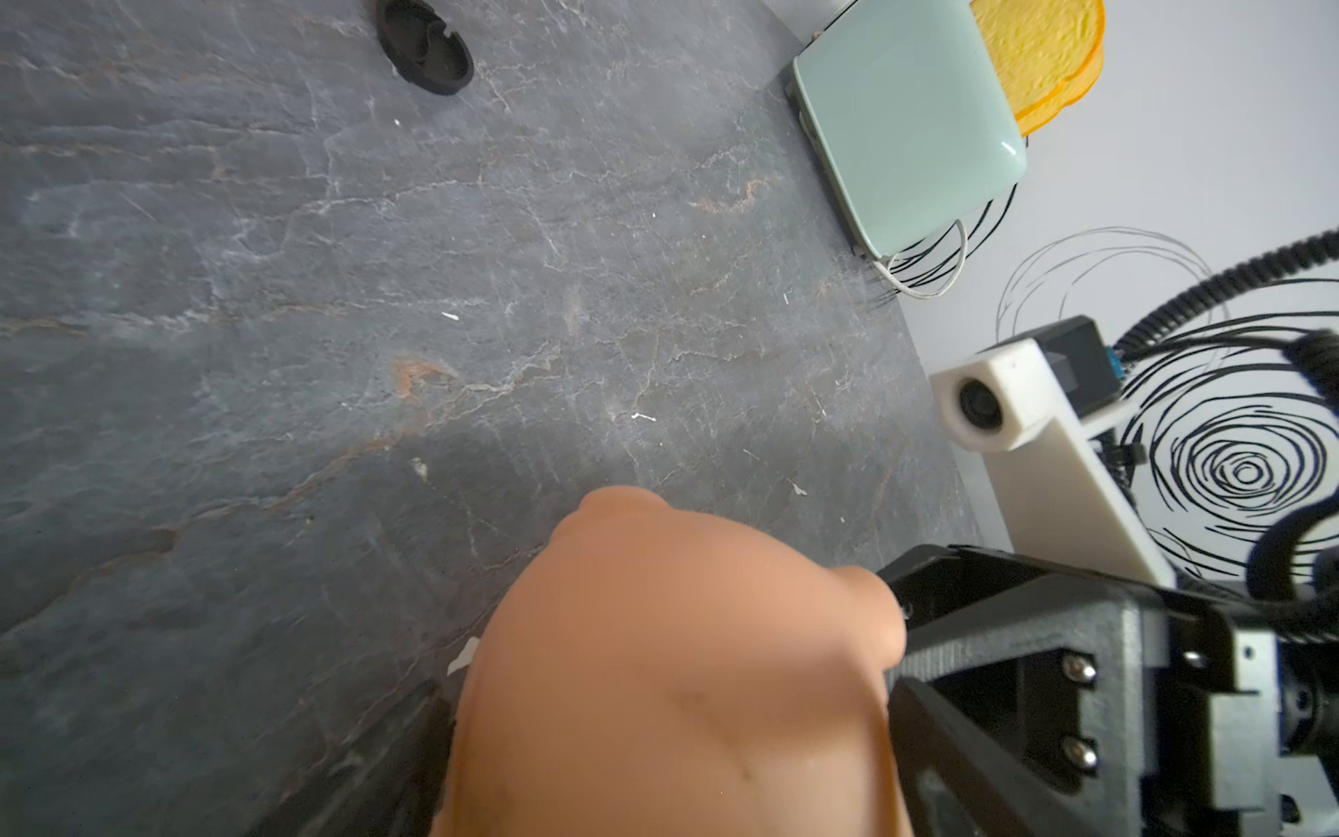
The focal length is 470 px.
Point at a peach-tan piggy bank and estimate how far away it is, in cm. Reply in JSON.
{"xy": [755, 725], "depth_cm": 7.9}
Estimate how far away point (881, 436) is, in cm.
43.6
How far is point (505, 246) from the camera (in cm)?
19.1
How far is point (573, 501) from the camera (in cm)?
18.0
